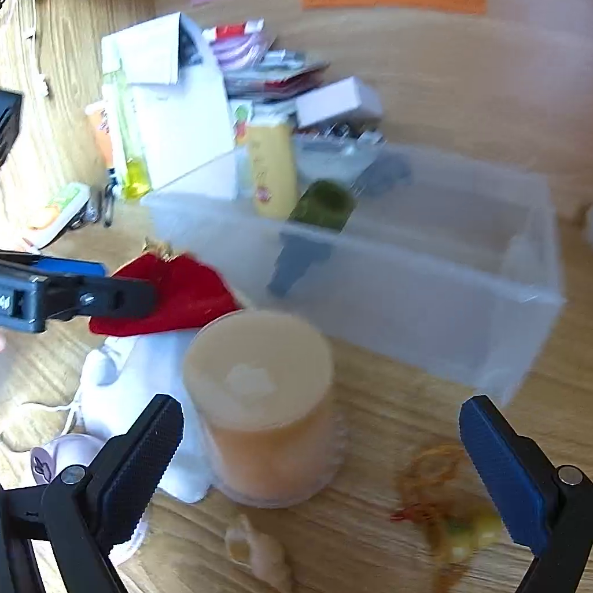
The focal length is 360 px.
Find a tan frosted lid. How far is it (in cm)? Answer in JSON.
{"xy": [256, 369], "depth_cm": 11.8}
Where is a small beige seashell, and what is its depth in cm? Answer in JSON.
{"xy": [253, 549], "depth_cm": 11.5}
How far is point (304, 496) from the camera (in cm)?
14.2
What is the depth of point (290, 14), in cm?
32.7
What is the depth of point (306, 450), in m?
0.119
